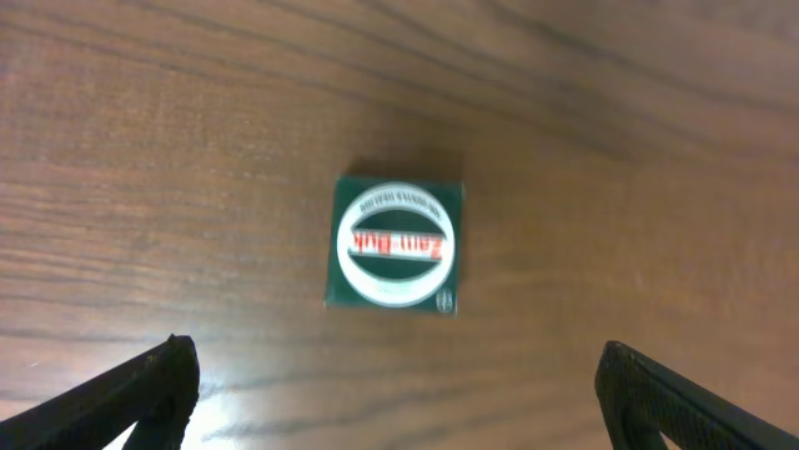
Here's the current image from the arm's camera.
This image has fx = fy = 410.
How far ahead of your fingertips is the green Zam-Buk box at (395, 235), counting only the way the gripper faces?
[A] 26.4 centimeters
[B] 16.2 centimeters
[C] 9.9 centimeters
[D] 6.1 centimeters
[C]
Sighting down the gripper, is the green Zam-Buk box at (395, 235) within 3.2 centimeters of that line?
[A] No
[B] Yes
[B]
